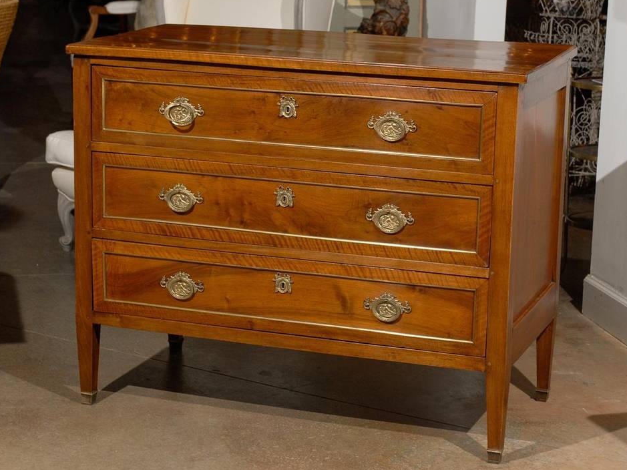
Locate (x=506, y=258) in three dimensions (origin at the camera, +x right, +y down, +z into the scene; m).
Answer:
(0.51, 0.06, 2.92)

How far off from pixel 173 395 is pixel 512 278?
49.0 inches

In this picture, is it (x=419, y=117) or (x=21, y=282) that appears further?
(x=21, y=282)

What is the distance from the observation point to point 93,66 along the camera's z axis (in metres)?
3.18

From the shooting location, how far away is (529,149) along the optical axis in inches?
119

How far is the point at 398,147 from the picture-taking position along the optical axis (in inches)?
116

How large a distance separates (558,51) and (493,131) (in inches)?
23.2

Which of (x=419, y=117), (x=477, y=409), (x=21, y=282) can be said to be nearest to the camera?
(x=419, y=117)

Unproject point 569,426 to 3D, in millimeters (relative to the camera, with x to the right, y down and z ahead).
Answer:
(792, 592, 3408)

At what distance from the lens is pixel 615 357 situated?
13.2 feet

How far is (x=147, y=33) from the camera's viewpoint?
139 inches

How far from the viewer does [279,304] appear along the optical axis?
3.16m

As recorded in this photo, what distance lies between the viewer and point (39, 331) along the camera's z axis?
420 cm

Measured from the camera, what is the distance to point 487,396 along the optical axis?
307 cm

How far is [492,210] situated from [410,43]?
789mm

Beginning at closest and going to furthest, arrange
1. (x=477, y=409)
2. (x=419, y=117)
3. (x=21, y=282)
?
(x=419, y=117)
(x=477, y=409)
(x=21, y=282)

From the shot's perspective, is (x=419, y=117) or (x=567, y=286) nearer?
(x=419, y=117)

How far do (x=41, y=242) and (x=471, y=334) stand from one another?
116 inches

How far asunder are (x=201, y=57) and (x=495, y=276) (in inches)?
39.4

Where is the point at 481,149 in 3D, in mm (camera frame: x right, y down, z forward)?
(439, -222, 2874)

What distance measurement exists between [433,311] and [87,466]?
1.06m

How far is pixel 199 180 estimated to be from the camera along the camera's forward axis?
3152 mm

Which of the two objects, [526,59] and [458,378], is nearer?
[526,59]
